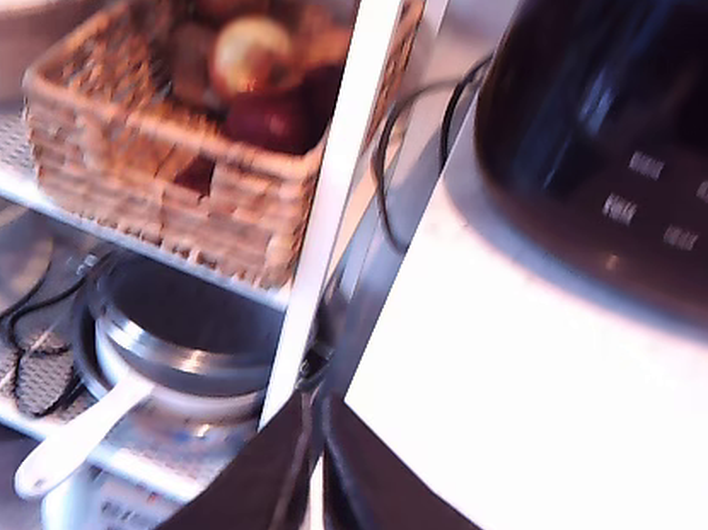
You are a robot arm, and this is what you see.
depth at the black cooker located at (684, 97): 35.5 cm.
farther item, the counter located at (563, 403) vs the spot at pixel (330, 200): The spot at pixel (330, 200).
nearest to cam (the spot at pixel (597, 164)|the spot at pixel (116, 293)): The spot at pixel (597, 164).
measured depth of the spot at pixel (246, 423): 72.7 cm.
